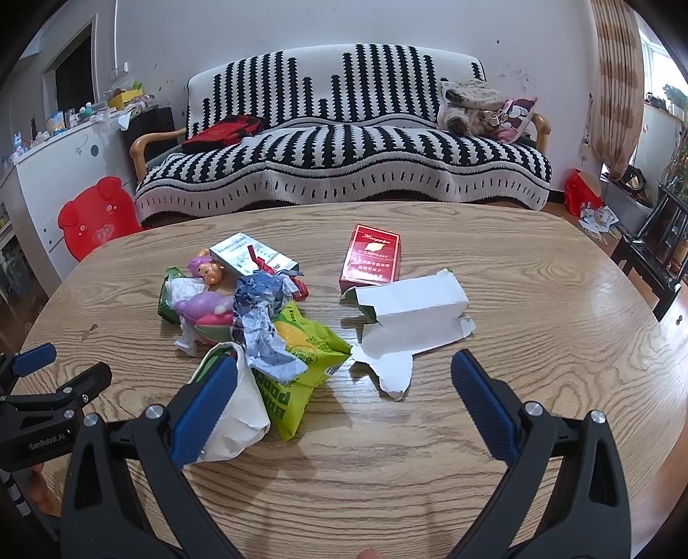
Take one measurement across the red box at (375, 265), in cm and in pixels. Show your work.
True size ~ 5.9 cm
Endpoints: (346, 257), (399, 272)
Apparent size = sqrt((399 - 346)**2 + (272 - 257)**2) = 55 px
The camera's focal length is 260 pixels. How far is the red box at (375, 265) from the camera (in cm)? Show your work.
Distance from the camera = focal length * true size / apparent size = 260 * 5.9 / 55 = 27.9 cm
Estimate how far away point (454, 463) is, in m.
0.146
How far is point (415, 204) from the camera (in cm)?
44.4
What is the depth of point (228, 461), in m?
0.152
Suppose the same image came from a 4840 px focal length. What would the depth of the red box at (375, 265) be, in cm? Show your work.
Distance from the camera = focal length * true size / apparent size = 4840 * 5.9 / 55 = 519.2 cm
